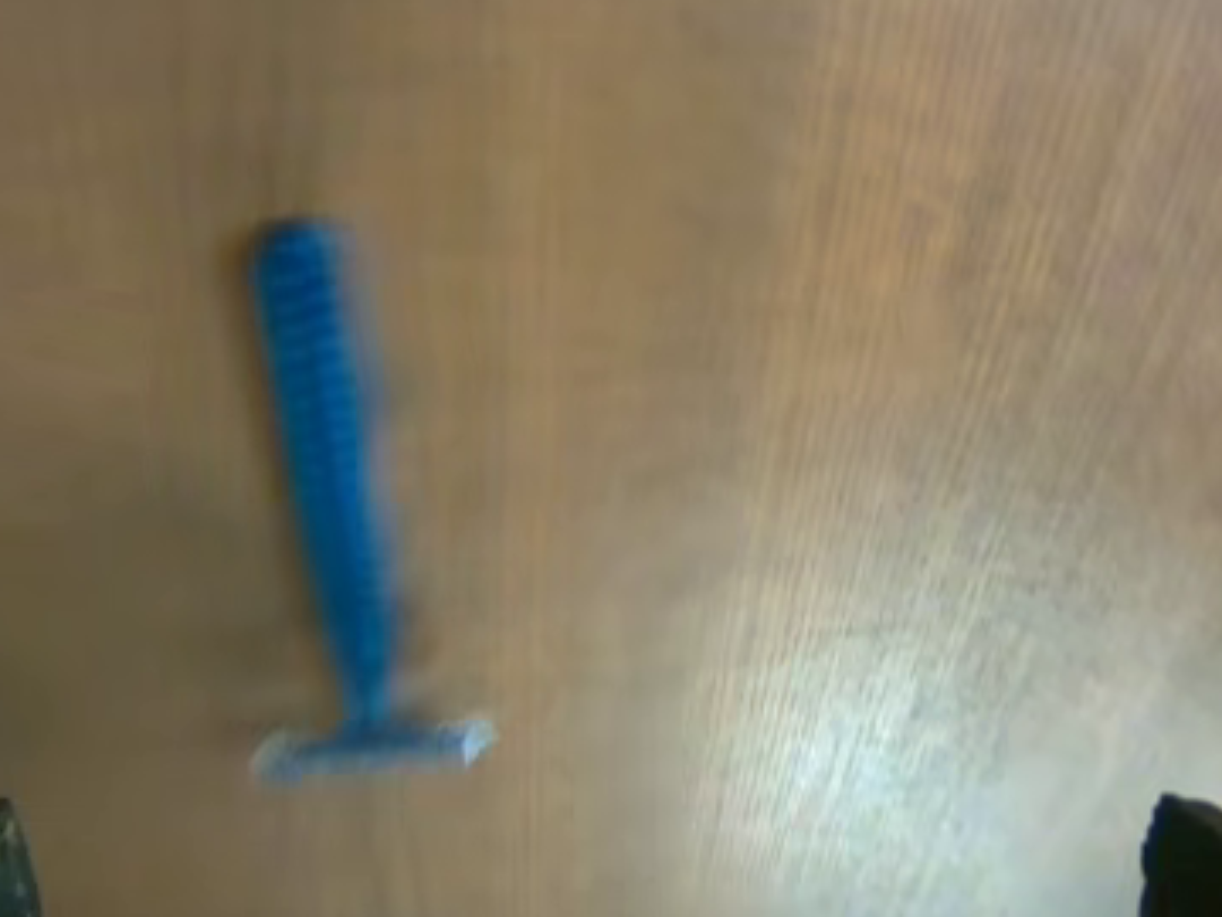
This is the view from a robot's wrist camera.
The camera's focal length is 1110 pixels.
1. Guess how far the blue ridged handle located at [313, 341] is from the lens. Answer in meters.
The distance between the lens and the blue ridged handle located at [313, 341] is 0.178 meters.
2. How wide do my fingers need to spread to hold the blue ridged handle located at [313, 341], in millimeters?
The real width of the blue ridged handle located at [313, 341] is roughly 14 millimeters.
